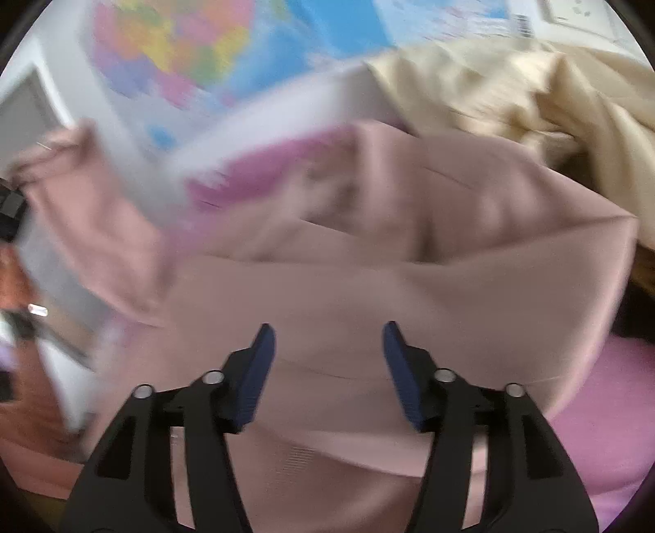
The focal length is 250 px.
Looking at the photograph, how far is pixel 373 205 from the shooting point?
0.543ft

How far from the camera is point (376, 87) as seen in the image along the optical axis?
0.686 feet

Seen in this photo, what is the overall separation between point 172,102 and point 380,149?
17.96 inches

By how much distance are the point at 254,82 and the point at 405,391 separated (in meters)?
0.366

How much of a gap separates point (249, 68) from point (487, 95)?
29.7 centimetres

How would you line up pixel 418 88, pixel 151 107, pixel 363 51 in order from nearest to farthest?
pixel 418 88 → pixel 363 51 → pixel 151 107

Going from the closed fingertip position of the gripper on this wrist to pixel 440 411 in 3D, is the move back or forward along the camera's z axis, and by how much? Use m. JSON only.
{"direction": "back", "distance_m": 0.070}

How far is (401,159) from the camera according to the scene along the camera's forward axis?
157 mm

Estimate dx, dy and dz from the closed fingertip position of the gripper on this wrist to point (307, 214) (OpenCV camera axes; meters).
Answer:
(-0.023, -0.085, 0.110)

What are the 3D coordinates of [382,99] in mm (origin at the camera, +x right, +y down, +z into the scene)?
(55, -173, 217)

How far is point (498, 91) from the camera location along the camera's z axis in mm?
83

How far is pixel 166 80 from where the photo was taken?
0.297 metres

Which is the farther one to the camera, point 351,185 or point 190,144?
point 190,144

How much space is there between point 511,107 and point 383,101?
16.8 cm

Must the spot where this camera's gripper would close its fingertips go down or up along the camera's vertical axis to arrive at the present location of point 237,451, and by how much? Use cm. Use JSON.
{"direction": "down", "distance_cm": 8.5}

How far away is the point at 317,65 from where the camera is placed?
0.705 feet

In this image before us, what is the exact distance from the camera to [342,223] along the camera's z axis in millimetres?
209

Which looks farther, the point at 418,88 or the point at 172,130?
the point at 172,130

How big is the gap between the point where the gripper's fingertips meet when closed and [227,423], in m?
0.078

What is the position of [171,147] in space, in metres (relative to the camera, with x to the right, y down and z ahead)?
(-0.383, -0.282, 0.470)

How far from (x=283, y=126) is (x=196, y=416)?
347mm

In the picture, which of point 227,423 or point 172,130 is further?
point 172,130

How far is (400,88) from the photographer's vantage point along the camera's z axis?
0.160 metres

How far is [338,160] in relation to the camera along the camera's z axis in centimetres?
22.1

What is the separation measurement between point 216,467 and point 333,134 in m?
0.312

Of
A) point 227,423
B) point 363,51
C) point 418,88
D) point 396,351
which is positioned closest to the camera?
point 227,423

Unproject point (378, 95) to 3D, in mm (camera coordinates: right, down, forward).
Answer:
(51, -176, 216)
